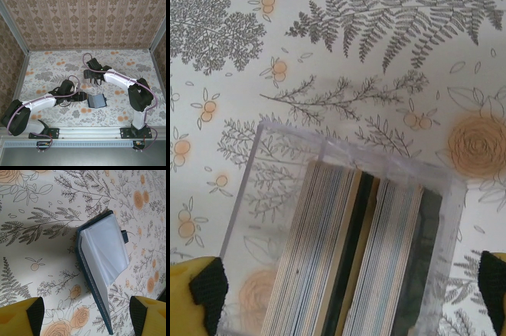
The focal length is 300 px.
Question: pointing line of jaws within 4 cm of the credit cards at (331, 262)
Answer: yep

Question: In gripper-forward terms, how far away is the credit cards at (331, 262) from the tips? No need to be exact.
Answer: Moving straight along its axis, the tool tip reaches the level of the credit cards at (331, 262) after 3 cm.

